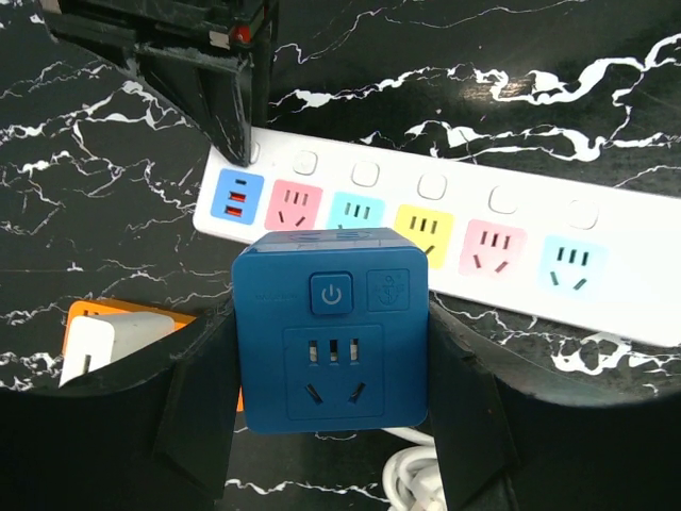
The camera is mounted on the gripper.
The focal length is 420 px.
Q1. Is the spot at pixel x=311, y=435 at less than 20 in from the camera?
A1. Yes

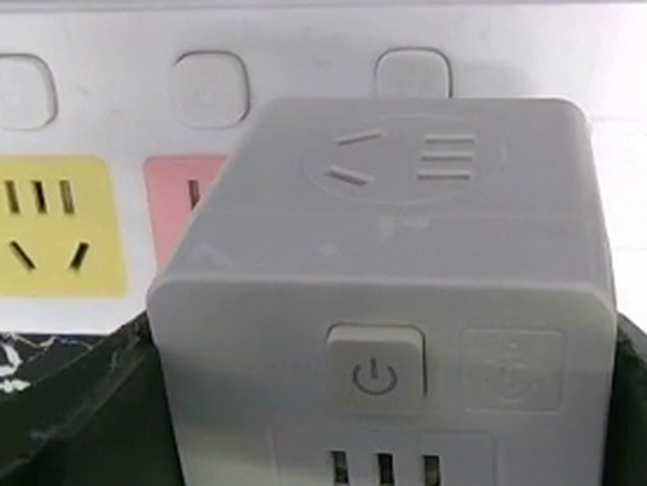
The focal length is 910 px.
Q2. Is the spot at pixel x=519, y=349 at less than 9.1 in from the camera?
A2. Yes

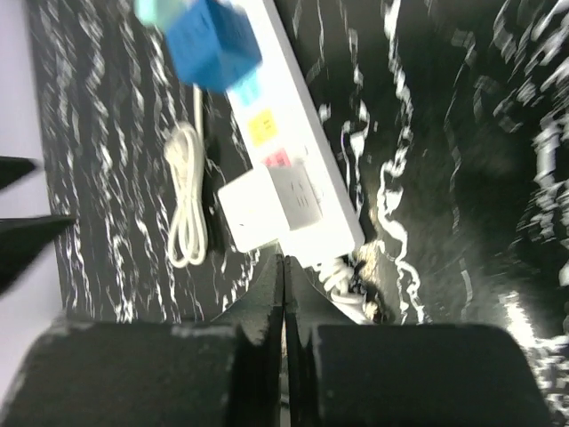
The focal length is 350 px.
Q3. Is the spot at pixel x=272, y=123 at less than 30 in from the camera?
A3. Yes

